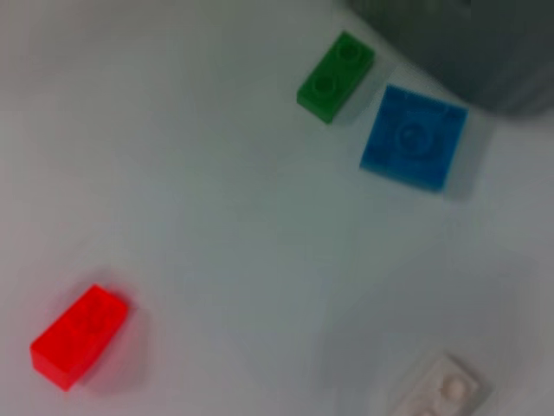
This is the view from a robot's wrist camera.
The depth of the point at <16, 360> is 19.7 cm.
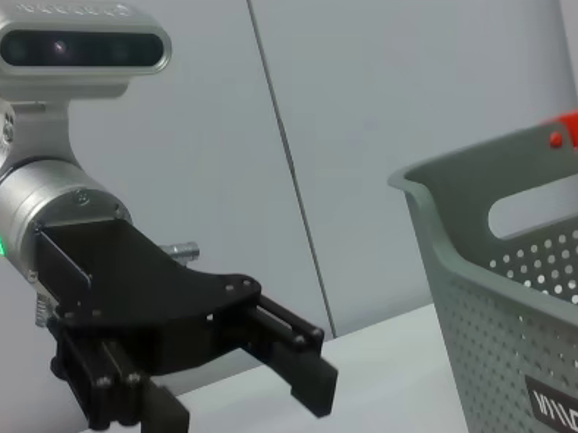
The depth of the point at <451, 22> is 84.9 cm.
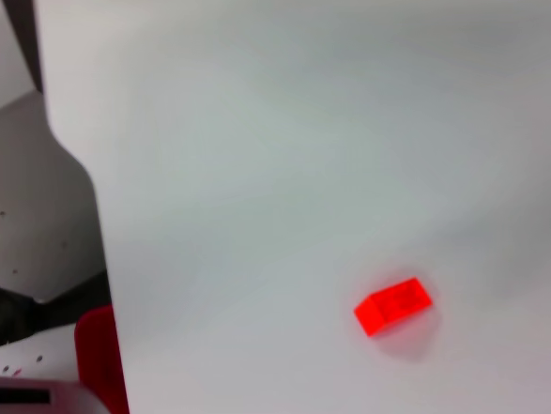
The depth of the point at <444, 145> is 31.0 cm.
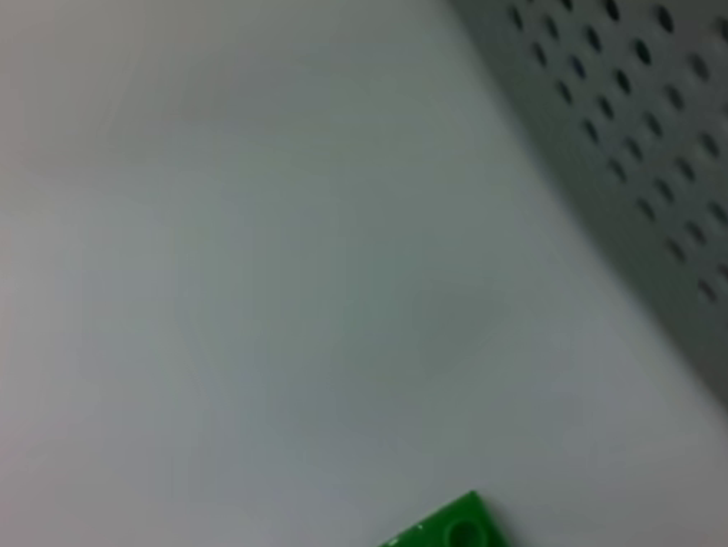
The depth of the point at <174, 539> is 19.9 cm.
